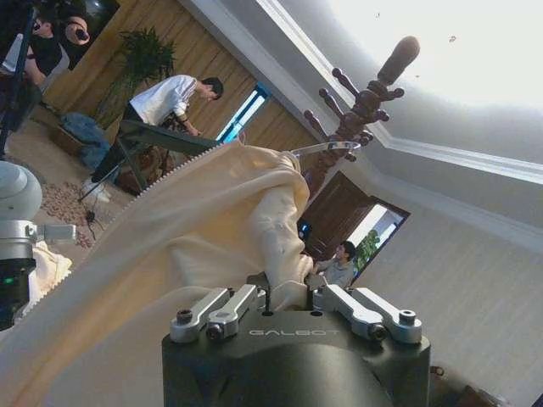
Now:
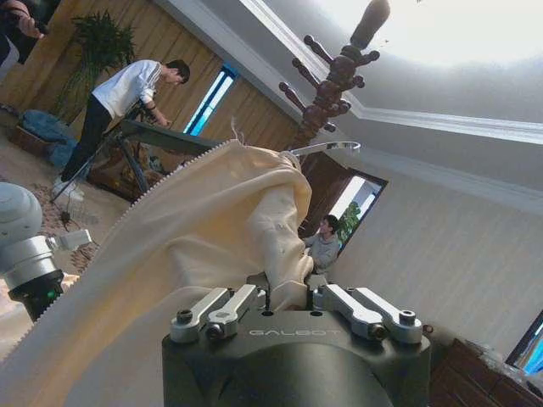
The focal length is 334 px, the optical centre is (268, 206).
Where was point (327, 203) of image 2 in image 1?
[346, 230]
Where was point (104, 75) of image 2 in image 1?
[143, 86]
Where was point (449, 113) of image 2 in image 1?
[478, 150]
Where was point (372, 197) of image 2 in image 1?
[393, 227]
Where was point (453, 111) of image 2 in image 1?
[482, 149]
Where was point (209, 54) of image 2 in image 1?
[244, 74]
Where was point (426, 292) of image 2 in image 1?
[440, 331]
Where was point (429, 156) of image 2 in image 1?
[455, 192]
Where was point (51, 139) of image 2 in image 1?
[87, 141]
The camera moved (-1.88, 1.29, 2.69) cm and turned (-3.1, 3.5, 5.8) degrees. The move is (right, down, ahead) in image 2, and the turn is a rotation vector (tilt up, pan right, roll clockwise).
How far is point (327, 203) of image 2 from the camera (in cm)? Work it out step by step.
In image 1: (346, 230)
Lens distortion: small
Corrected for the turn = (346, 230) rotated by (3.1, -3.5, -5.8) degrees = (326, 205)
Disparity in y = 205 - 203 = 2 px, too small to triangulate
Depth ~ 565.2 cm
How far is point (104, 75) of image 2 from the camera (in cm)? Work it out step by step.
In image 1: (143, 86)
Lens distortion: small
Corrected for the turn = (143, 86) rotated by (3.1, -3.5, -5.8) degrees = (103, 77)
Disparity in y = 77 - 75 = 2 px, too small to triangulate
Depth ~ 416.9 cm
